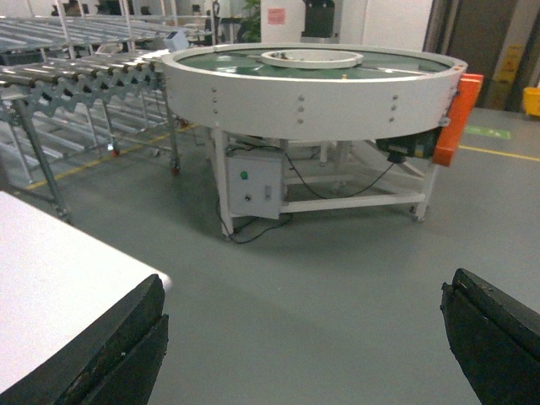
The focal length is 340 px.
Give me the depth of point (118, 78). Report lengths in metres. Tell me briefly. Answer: The distance between the lens and point (118, 78) is 1.92 metres.
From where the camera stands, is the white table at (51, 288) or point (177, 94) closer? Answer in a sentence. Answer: Of the white table at (51, 288) and point (177, 94), the one in front from the camera's view is the white table at (51, 288).
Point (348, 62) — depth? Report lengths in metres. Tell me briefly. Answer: Along the camera's viewing axis, point (348, 62) is 1.85 metres out.
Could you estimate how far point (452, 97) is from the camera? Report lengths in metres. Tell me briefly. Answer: The depth at point (452, 97) is 1.59 metres.
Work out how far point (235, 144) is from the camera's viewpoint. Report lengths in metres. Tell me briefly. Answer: Point (235, 144) sits 1.69 metres from the camera.
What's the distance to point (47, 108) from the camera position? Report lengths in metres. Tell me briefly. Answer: The distance from the camera to point (47, 108) is 1.62 metres.
